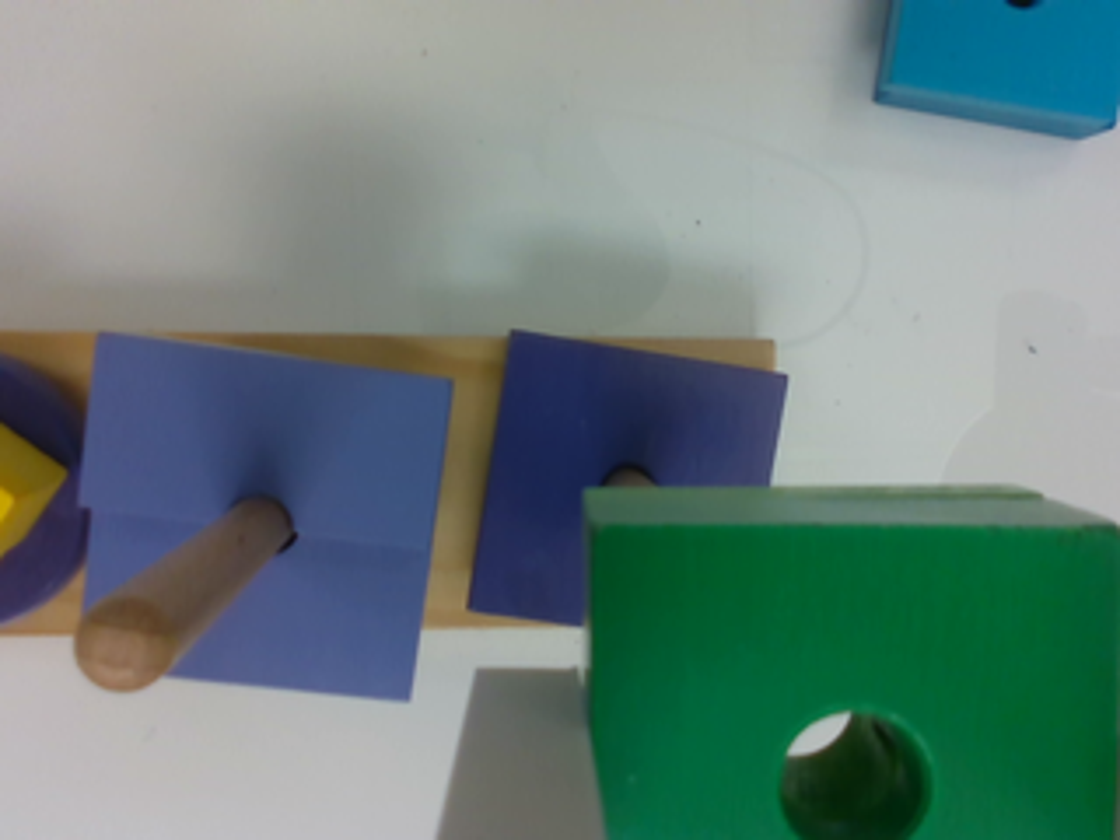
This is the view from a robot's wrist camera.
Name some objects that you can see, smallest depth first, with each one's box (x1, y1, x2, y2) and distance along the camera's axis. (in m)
- purple square block: [80, 336, 452, 700], 0.233 m
- blue block: [84, 514, 427, 700], 0.247 m
- yellow block: [0, 424, 66, 556], 0.262 m
- purple round block: [0, 357, 88, 623], 0.286 m
- purple square block: [469, 332, 788, 626], 0.293 m
- blue block: [875, 0, 1120, 136], 0.309 m

